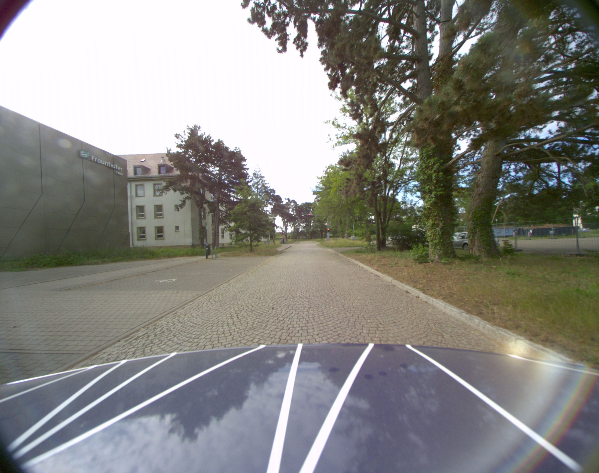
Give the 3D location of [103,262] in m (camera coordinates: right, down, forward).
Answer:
(-14.19, 1.68, 15.13)

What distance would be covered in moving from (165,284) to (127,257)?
11.9 m

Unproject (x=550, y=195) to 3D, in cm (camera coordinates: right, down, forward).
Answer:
(1355, -237, 1142)

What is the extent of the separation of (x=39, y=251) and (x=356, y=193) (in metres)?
21.1

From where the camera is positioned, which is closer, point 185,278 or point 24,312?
point 24,312

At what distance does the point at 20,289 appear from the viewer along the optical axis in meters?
7.98

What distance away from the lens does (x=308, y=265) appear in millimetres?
12735

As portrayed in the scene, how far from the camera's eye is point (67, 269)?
12.7m

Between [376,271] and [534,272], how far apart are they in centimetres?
471

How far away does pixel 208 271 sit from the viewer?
12157 mm

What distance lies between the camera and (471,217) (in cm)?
894

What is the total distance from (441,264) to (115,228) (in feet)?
85.4

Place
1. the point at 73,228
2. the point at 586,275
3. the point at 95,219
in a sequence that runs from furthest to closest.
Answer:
the point at 95,219 > the point at 73,228 > the point at 586,275

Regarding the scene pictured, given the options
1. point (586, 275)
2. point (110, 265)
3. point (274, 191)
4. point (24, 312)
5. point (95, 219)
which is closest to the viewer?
point (24, 312)

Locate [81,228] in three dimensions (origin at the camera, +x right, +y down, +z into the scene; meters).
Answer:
(-17.77, -0.80, 17.07)

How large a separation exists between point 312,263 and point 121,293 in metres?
9.28

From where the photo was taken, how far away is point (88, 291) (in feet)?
24.9

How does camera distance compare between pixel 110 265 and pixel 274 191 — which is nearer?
pixel 110 265

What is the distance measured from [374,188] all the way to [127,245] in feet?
78.6

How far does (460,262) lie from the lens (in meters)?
7.84

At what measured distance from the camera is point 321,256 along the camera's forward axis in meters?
17.7

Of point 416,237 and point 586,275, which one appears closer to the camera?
point 586,275

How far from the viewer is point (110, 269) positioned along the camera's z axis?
41.6ft
